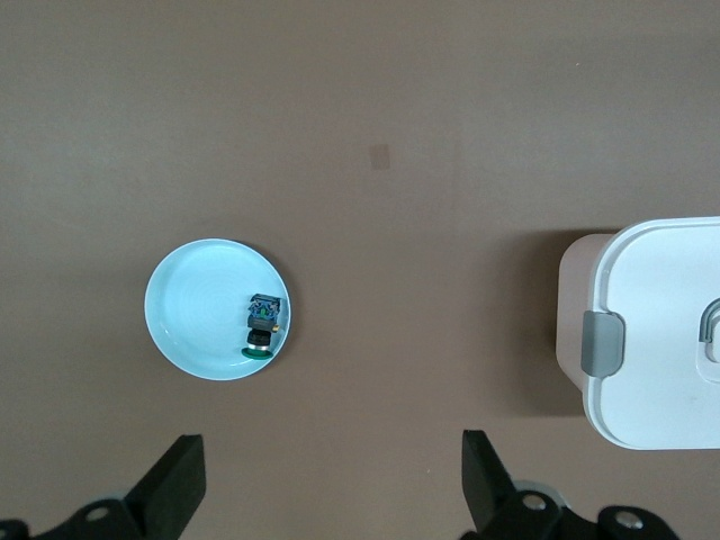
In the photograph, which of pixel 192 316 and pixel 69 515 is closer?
pixel 192 316

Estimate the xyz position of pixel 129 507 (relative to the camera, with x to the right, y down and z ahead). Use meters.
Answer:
(-0.059, 0.059, 0.109)

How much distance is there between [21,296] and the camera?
22.29 inches

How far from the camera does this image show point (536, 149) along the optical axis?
54.0 centimetres

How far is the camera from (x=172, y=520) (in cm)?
12.4

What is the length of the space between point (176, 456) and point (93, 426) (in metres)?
0.58

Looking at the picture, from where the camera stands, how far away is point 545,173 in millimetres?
545

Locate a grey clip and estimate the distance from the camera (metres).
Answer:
(601, 342), 0.420 metres

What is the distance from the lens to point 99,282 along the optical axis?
1.850 feet

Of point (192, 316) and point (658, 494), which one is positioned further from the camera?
point (658, 494)

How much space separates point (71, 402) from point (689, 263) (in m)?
0.75

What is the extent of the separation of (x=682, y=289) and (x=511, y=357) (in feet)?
0.73

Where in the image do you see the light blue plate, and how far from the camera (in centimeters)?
(197,309), 56.7 centimeters

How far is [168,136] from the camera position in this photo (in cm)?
53.5

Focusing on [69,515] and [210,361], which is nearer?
[210,361]

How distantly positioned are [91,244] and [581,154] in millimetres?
631

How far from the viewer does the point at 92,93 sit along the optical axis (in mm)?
527

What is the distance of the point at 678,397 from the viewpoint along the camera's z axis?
43.1cm

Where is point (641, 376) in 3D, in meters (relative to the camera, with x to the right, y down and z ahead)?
(0.274, 0.100, 0.426)
